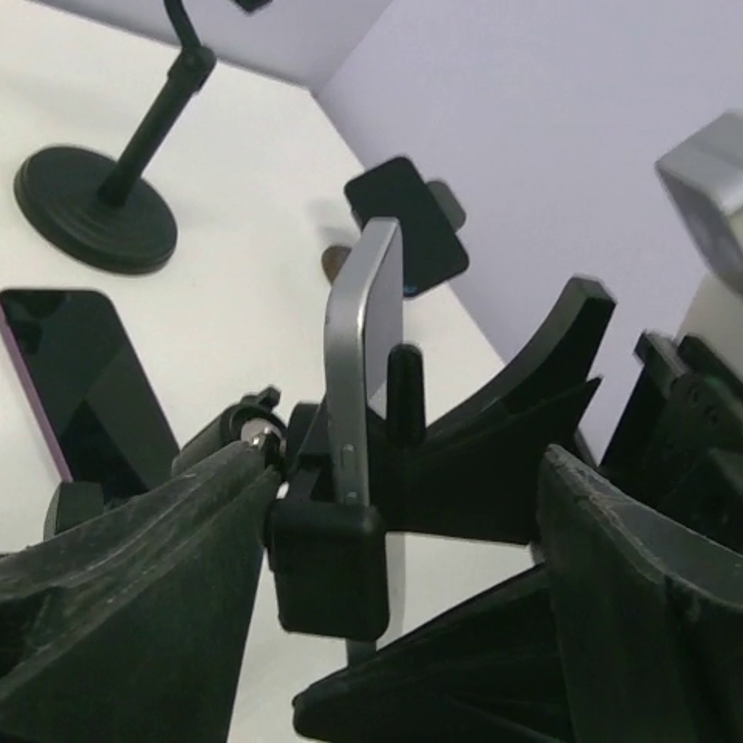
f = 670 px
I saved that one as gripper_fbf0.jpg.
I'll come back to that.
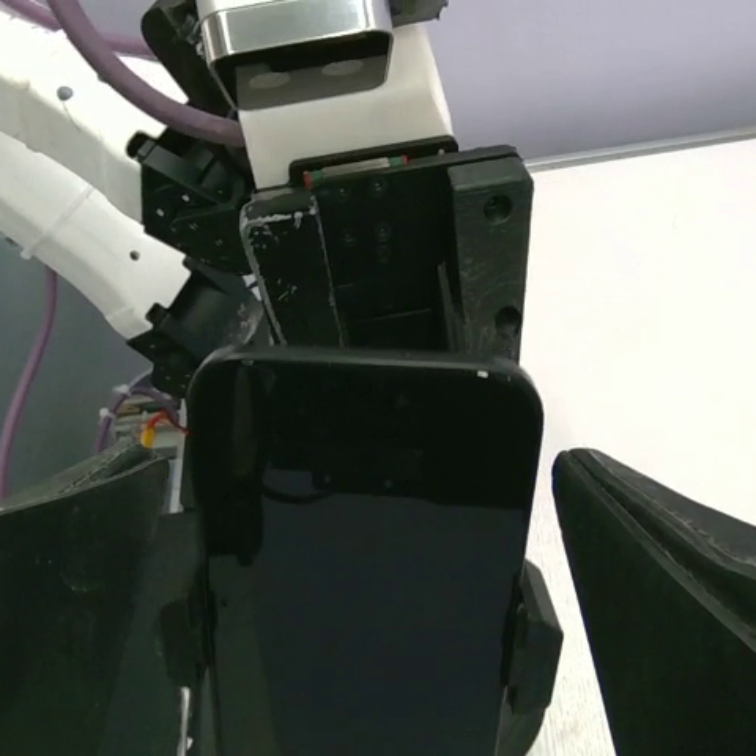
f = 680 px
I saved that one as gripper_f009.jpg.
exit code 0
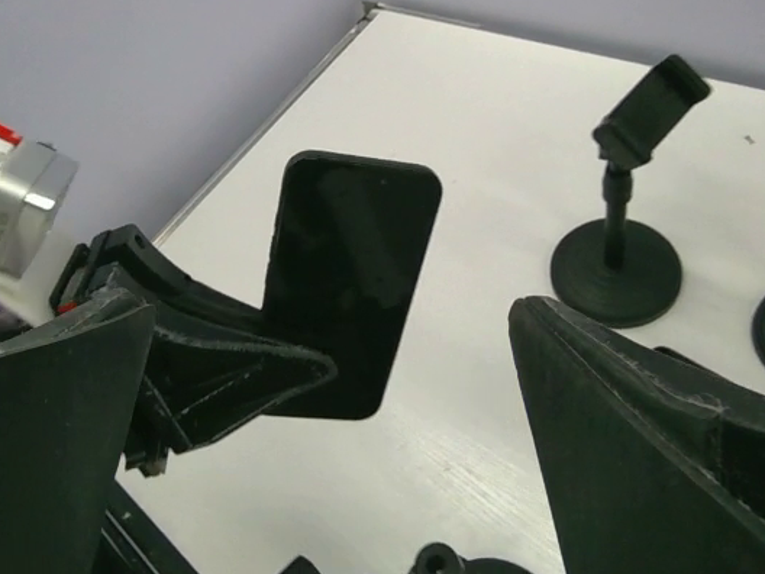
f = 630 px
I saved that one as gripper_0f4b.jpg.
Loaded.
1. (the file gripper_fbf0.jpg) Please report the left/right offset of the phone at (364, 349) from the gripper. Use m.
Should be 0.007 m left.
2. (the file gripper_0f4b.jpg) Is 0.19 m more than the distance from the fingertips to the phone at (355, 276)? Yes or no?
Yes
